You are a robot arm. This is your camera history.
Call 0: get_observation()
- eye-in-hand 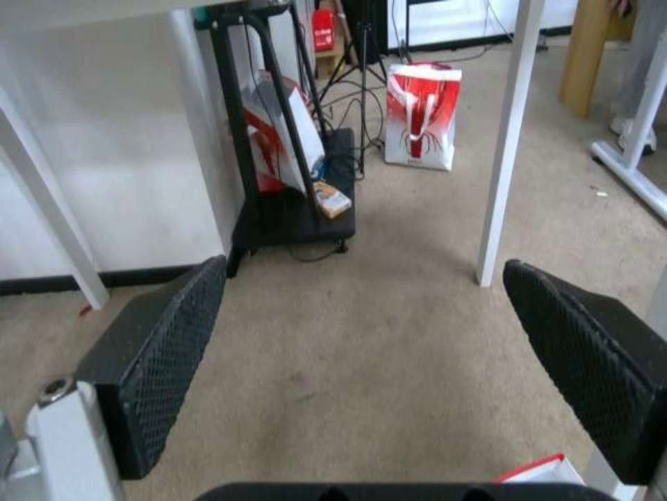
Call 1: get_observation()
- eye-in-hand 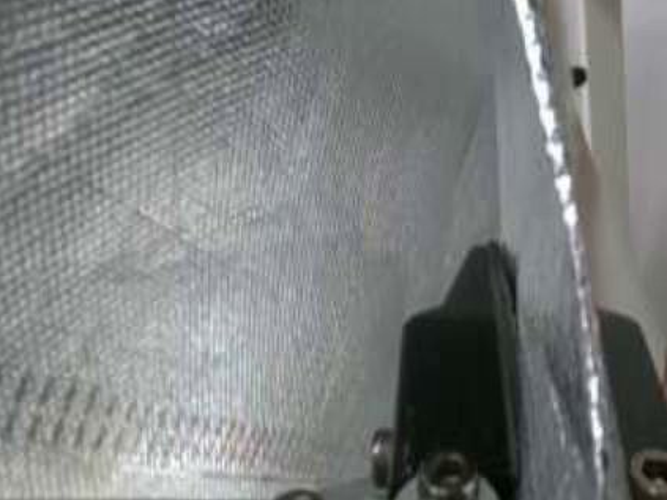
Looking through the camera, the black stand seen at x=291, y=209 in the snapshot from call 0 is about 118 cm away.
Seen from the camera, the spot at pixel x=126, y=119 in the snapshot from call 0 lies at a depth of 86 cm.
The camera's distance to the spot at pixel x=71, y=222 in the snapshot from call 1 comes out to 18 cm.
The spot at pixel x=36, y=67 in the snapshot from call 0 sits 80 cm from the camera.
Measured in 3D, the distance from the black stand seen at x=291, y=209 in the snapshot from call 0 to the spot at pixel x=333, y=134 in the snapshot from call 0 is 49 cm.
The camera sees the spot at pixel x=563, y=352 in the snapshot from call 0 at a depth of 9 cm.
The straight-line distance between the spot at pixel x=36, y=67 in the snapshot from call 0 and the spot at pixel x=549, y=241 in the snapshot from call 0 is 146 cm.
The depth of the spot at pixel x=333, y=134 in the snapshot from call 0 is 154 cm.
